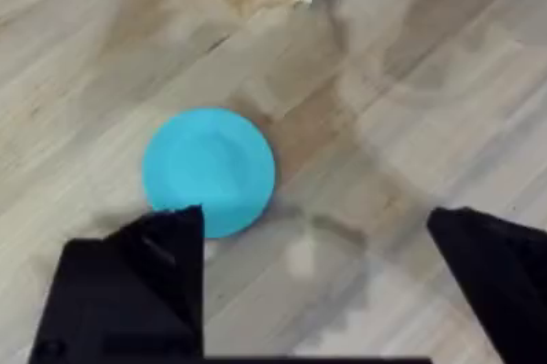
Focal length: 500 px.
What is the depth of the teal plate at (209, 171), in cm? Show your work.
Physical span ≈ 11.6 cm
Edge pixels: (151, 138), (269, 200)
Apparent span = sqrt((269 - 151)^2 + (200 - 138)^2) = 133 px
Depth = focal length * physical span / apparent span = 500 * 11.6 / 133 = 43.6 cm
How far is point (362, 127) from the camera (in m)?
0.453
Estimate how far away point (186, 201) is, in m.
0.431
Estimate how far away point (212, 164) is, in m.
0.437
